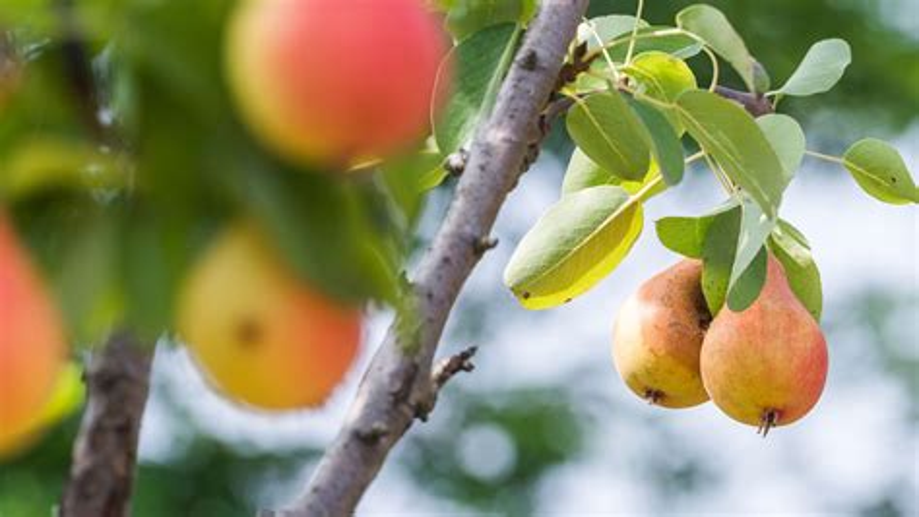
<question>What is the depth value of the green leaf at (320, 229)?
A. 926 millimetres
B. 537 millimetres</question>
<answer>A. 926 millimetres</answer>
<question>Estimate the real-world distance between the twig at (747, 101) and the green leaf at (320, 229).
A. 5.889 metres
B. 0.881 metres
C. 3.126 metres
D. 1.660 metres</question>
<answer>B. 0.881 metres</answer>
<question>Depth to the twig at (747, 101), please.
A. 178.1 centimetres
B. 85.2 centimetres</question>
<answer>A. 178.1 centimetres</answer>
